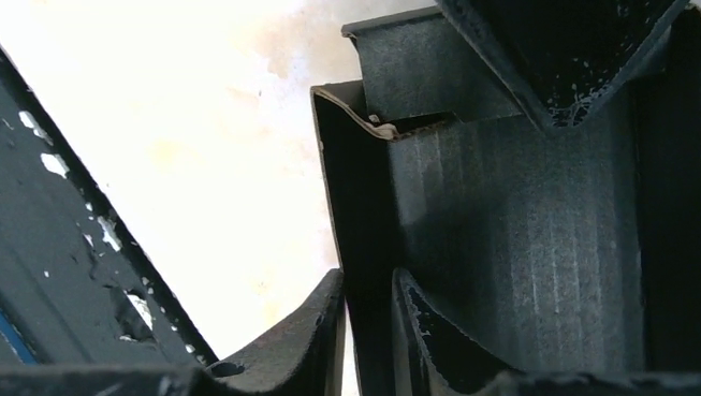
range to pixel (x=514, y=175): 13.9 cm.
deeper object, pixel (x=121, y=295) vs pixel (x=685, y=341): Pixel (x=121, y=295).
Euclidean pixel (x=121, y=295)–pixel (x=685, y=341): 18.9 cm.
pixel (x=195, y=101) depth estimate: 16.3 cm.
